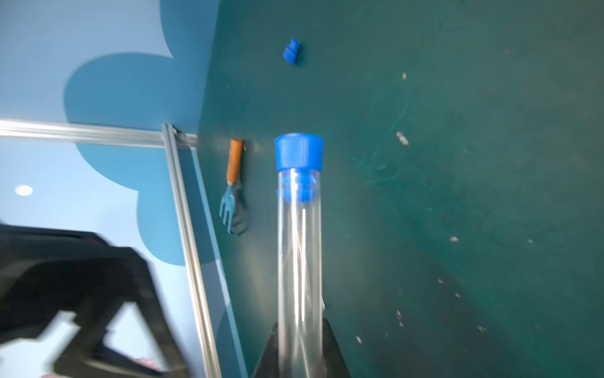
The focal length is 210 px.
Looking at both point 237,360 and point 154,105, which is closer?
point 237,360

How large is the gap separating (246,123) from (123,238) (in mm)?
437

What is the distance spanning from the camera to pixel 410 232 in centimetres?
16.8

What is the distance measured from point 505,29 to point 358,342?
0.252m

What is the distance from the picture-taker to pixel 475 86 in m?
0.129

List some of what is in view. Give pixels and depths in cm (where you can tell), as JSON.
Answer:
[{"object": "clear test tube", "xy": [299, 255]}, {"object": "blue stopper", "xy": [299, 152]}, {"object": "loose stopper", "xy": [293, 54], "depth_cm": 25.3}, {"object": "small garden fork", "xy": [231, 180], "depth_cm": 42.0}]

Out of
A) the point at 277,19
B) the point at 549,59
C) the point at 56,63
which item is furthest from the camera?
the point at 56,63

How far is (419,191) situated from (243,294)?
0.430 m

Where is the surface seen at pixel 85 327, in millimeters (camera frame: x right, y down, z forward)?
(-108, 57, 106)

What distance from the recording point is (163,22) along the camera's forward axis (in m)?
0.451

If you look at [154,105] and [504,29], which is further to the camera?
[154,105]

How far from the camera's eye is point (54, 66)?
0.466 meters

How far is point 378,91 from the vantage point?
179 mm

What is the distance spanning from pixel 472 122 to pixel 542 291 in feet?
0.316

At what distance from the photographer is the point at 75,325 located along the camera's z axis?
0.106 metres

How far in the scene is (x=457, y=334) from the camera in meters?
0.148

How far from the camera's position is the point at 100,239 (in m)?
0.121

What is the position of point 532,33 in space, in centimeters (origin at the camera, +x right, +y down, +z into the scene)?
(12.1, -8.3, 11.0)
